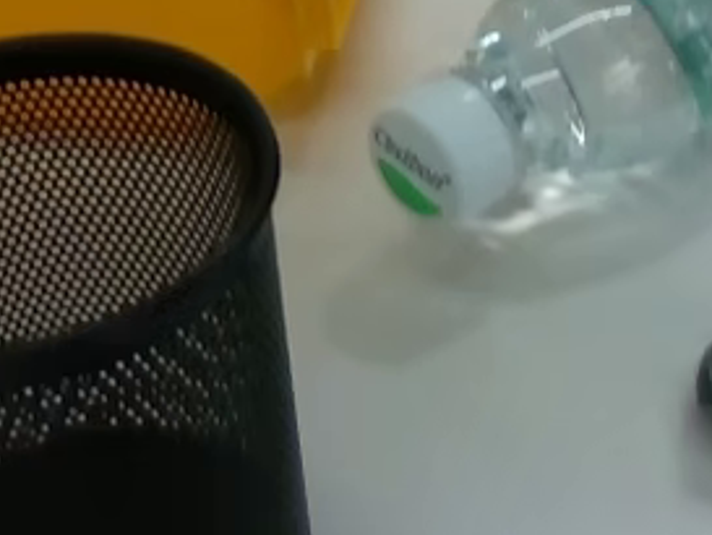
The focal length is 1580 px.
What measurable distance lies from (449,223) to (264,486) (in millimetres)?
135

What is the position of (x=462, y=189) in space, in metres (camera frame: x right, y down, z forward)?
(0.023, -0.017, 0.342)

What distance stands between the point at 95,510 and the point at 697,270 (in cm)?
17.5

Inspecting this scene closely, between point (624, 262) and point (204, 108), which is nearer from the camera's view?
point (204, 108)

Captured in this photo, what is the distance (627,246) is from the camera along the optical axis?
37.0 cm

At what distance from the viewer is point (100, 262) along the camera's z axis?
28.3 centimetres

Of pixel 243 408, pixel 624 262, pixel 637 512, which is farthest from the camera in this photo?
pixel 624 262

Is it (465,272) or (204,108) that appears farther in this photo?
(465,272)

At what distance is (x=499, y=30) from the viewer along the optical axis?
1.176 ft

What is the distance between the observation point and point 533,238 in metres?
0.375

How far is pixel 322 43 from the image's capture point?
38.9 cm

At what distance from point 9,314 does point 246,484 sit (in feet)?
0.193

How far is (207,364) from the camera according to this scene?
0.230m

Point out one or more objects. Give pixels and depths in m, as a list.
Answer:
- white cap [436,152]: 0.339 m

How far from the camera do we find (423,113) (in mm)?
341

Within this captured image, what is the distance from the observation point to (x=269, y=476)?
10.31 inches

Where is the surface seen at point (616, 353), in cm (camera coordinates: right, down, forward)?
(5.5, 1.8, 34.5)

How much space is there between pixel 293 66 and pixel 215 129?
0.442 feet
